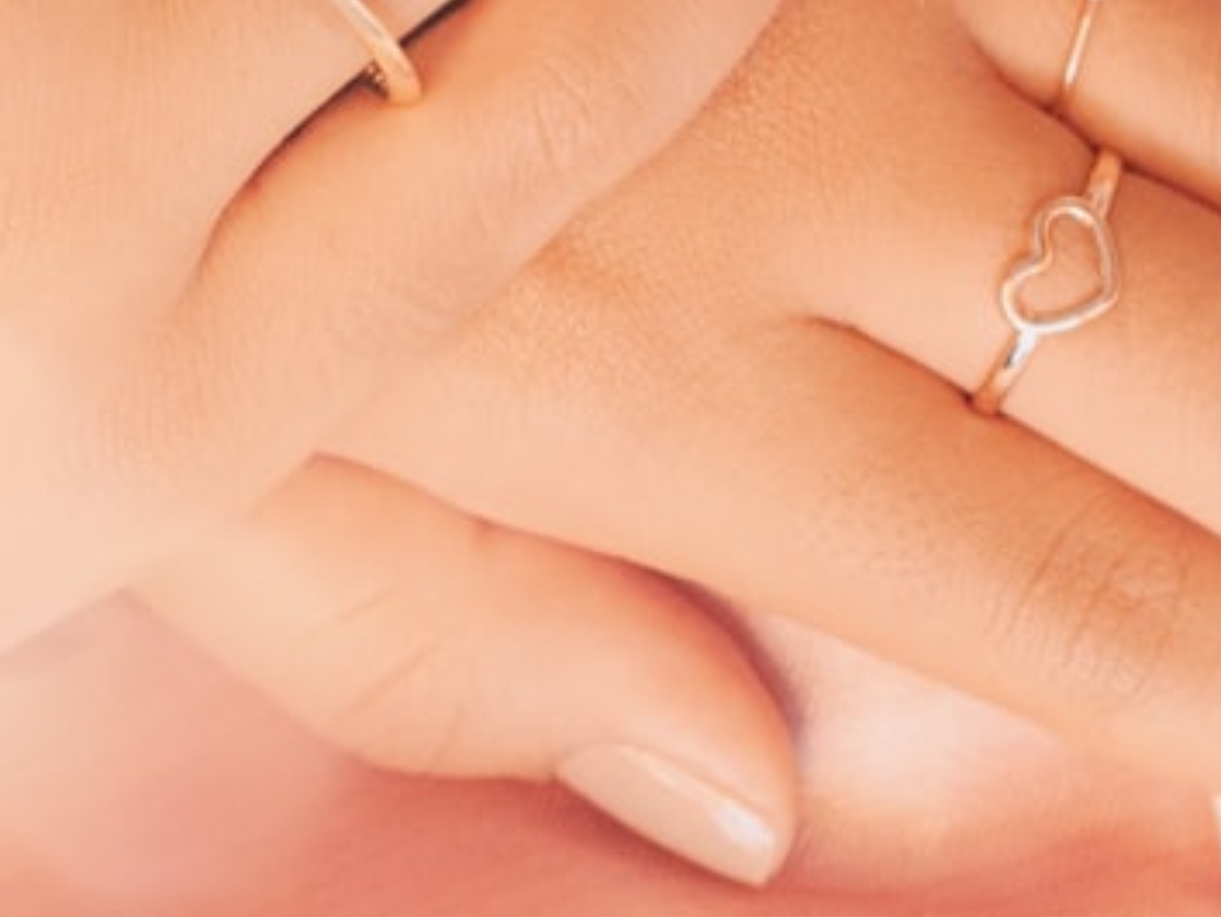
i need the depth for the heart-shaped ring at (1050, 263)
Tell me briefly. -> Maybe 0.296 m.
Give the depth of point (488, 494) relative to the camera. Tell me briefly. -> Around 0.306 m.
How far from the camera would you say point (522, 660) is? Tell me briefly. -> Somewhere near 0.308 m.
